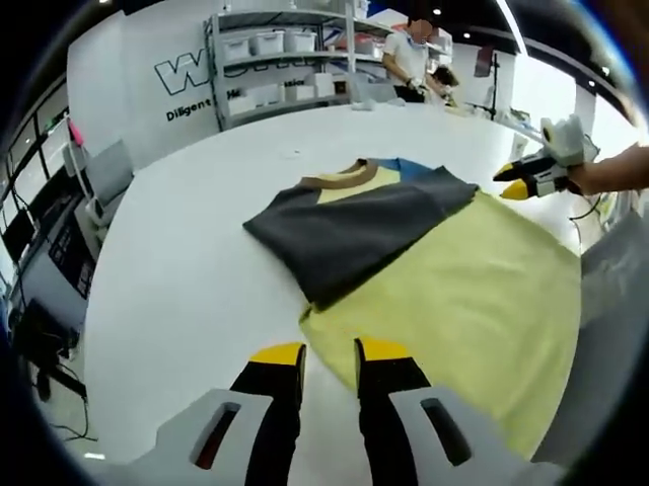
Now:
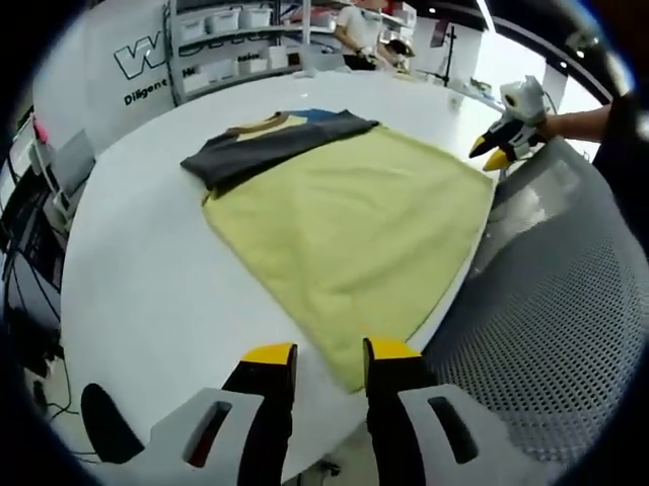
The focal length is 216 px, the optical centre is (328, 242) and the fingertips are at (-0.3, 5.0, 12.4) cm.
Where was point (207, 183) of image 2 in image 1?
[300, 280]
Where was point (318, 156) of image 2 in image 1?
[440, 244]
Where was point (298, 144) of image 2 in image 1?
[416, 224]
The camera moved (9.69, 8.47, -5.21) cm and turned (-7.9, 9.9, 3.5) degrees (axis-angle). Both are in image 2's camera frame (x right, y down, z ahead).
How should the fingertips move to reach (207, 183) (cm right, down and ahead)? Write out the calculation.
In image 1: (300, 280)
Lens distortion: too large to triangulate
Estimated depth ≈ 22.1 cm
Right of the camera ≈ -14.4 cm
Down from the camera ≈ -7.1 cm
Offset = (right, down, depth) − fingertips = (-14.4, -7.1, 22.1) − (-0.3, 5.0, 12.4) = (-14.1, -12.1, 9.7) cm
Between the fingers? no
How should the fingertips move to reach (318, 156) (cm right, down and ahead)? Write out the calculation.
In image 1: (440, 244)
Lens distortion: too large to triangulate
Estimated depth ≈ 28.2 cm
Right of the camera ≈ -1.3 cm
Down from the camera ≈ -12.0 cm
Offset = (right, down, depth) − fingertips = (-1.3, -12.0, 28.2) − (-0.3, 5.0, 12.4) = (-1.0, -17.0, 15.8) cm
Between the fingers? no
